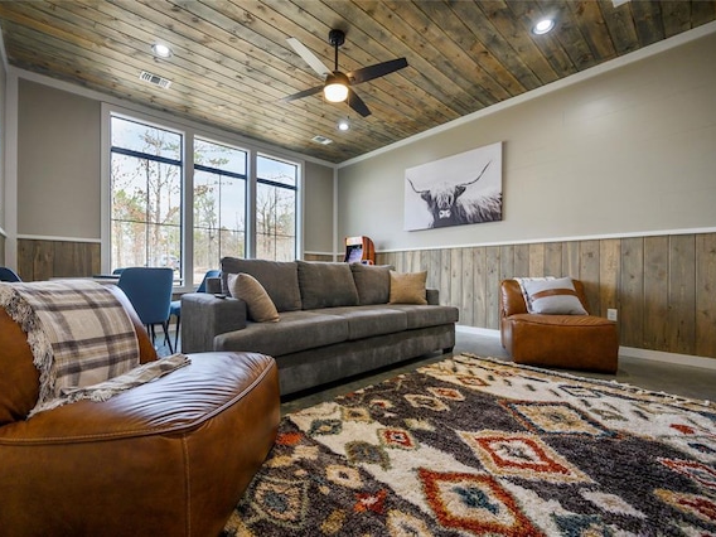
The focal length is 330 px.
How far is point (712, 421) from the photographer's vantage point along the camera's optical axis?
177 cm

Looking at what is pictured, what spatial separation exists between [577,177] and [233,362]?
152 inches

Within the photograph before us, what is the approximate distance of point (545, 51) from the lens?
3162mm

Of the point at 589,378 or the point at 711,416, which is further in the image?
the point at 589,378

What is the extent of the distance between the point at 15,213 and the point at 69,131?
1069mm

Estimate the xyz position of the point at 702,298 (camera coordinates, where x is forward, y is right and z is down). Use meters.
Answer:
(2.90, 2.91, 0.25)

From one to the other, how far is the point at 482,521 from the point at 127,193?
15.8 feet

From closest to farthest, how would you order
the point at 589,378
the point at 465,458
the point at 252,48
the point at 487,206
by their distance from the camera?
the point at 465,458
the point at 589,378
the point at 252,48
the point at 487,206

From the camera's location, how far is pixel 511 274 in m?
4.05

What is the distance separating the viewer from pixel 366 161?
5854 millimetres

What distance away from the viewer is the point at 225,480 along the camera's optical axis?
887mm

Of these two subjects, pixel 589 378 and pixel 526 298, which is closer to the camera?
pixel 589 378

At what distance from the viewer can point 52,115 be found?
3.46m

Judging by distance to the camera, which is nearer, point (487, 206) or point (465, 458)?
point (465, 458)

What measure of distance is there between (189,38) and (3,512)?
346 cm

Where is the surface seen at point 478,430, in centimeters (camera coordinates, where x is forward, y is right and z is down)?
(164, 59, 80)

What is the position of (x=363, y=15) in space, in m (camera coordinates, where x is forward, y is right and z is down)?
(2.66, 0.04, -2.05)

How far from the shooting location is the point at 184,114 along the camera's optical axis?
14.1 feet

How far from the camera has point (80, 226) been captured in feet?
12.0

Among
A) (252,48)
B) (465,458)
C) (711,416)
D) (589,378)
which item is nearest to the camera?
(465,458)

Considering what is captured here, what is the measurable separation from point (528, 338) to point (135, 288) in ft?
10.8

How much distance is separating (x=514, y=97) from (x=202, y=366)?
4.40 meters

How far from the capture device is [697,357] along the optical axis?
2.91 m
